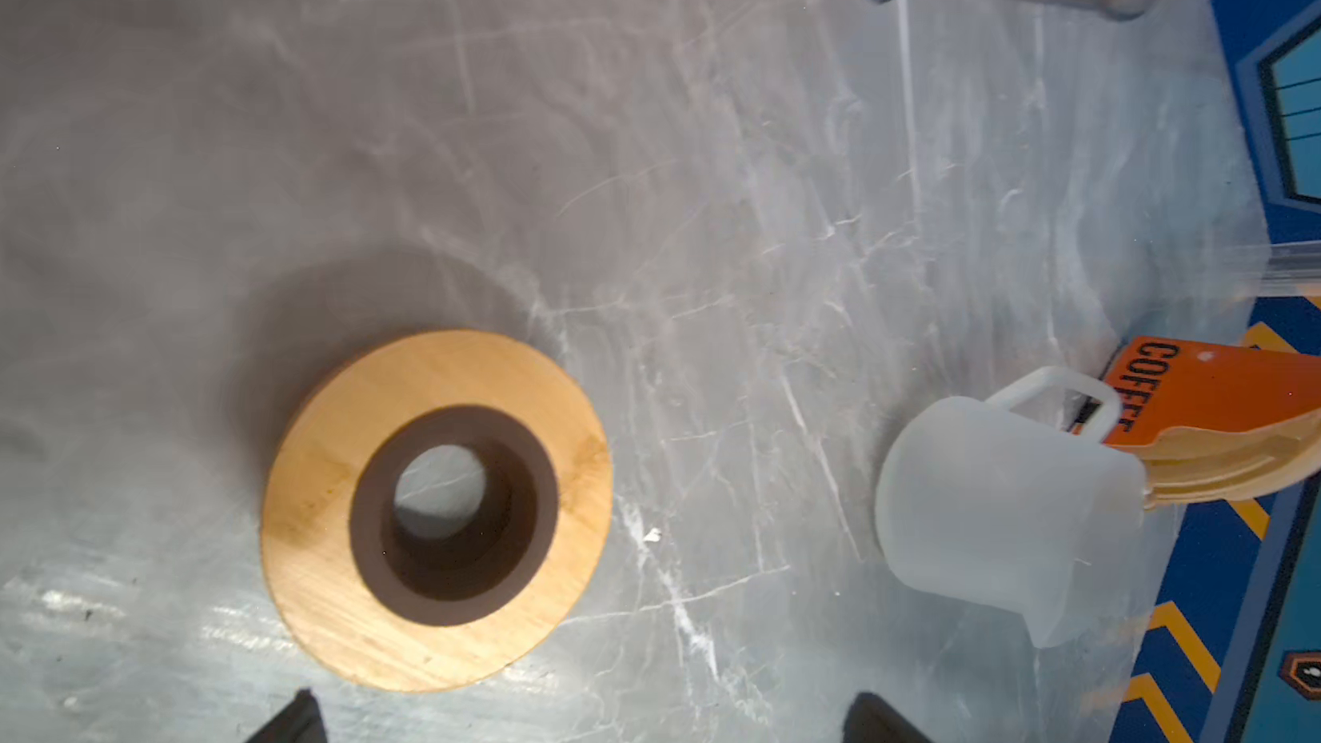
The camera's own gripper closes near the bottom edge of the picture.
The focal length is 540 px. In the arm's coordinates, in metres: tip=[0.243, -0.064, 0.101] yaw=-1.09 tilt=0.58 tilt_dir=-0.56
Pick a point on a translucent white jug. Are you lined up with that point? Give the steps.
Translucent white jug: at (1009, 507)
Where the gripper would land: (436, 538)
Offset right in the image ≈ 0.240 m
Offset up in the image ≈ -0.014 m, after correcting for the viewing angle (in raw pixels, the point is above the landing spot)
Image right, in the arm's axes = (cos(yaw), sin(yaw)) = (cos(-1.09), sin(-1.09)) = (0.462, -0.887)
Image up, in the arm's axes = (-sin(yaw), cos(yaw)) = (0.887, 0.462)
Move = offset right * image right + offset up * image up = 0.240 * (0.462, -0.887) + (-0.014) * (0.887, 0.462) = (0.098, -0.219) m
New position = tip + move = (0.243, -0.064) + (0.098, -0.219) = (0.341, -0.283) m
Length of the move = sqrt(0.098^2 + (-0.219)^2) = 0.240 m
Lined up (within 0.02 m)? 0.240 >= 0.02, so no
